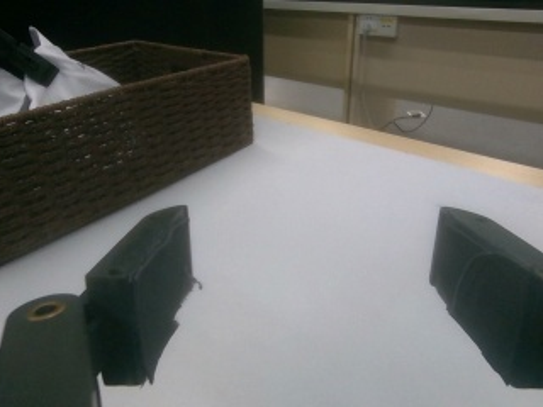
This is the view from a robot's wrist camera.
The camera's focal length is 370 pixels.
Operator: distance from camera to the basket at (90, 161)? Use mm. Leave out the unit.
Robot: 363
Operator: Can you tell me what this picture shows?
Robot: A brown woven basket holding something white sits on a white-covered table, with two dark gripper fingers in the foreground and a wall outlet in the background.
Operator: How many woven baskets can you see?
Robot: Just one.
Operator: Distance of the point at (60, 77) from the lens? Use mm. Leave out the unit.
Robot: 409
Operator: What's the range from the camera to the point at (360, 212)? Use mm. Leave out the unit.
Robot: 386
